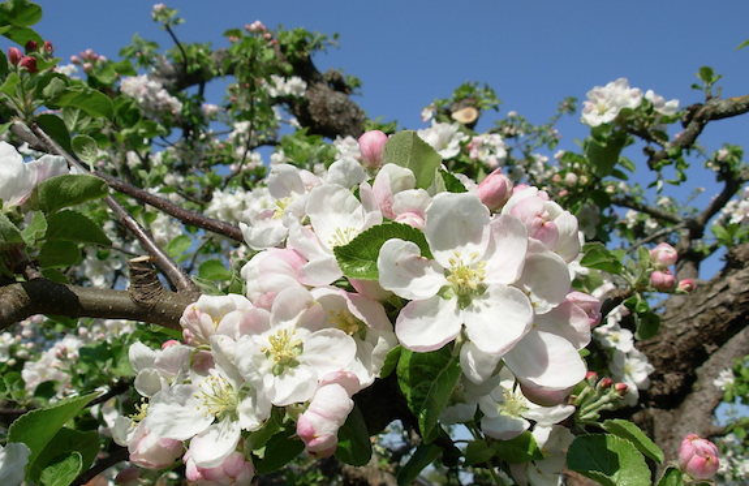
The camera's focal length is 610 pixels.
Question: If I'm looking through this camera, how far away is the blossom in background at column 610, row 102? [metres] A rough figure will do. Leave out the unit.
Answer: 0.50

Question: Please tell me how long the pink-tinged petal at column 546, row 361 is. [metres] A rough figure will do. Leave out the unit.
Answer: 0.02

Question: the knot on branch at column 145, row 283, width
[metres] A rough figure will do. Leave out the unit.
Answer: 0.01

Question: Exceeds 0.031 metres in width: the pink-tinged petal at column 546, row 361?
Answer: nope

